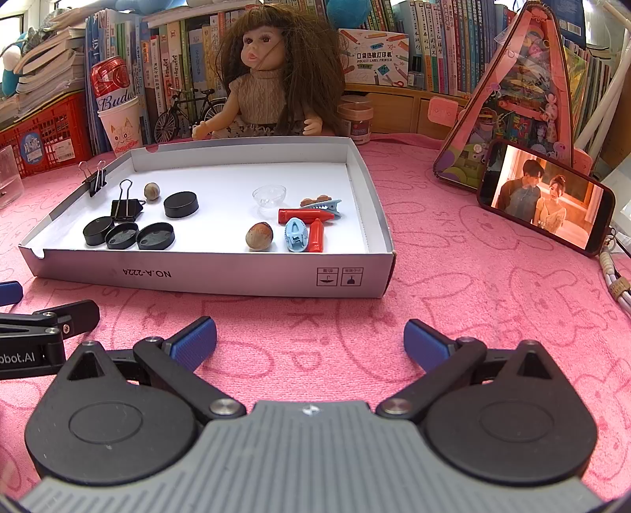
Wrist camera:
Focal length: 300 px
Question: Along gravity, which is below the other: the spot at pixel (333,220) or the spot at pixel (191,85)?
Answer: The spot at pixel (333,220).

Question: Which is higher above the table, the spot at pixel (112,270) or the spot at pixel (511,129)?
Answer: The spot at pixel (511,129).

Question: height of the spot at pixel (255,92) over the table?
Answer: Around 0.080 m.

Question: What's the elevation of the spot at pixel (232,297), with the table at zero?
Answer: Around 0.000 m.

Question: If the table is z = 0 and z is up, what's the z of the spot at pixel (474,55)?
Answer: Around 0.181 m.

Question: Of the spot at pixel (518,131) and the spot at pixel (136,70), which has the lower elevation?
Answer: The spot at pixel (518,131).

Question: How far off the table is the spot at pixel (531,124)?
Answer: Around 0.102 m.

